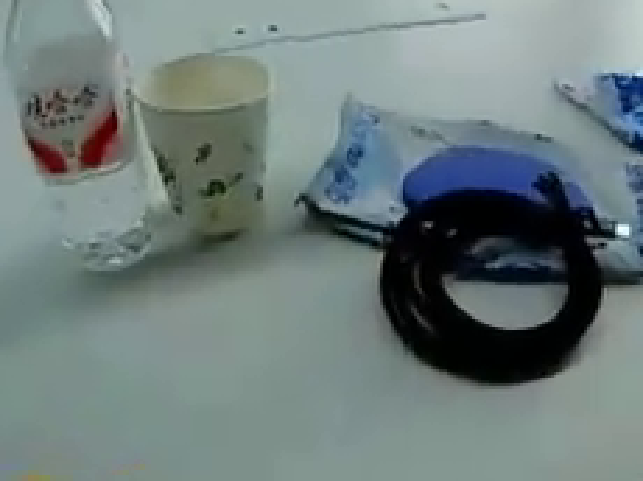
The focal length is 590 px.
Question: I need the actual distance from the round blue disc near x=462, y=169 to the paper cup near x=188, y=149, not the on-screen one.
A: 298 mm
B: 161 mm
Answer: B

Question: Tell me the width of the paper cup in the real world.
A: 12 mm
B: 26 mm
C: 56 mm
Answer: C

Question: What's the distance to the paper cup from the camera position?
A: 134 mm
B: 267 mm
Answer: B

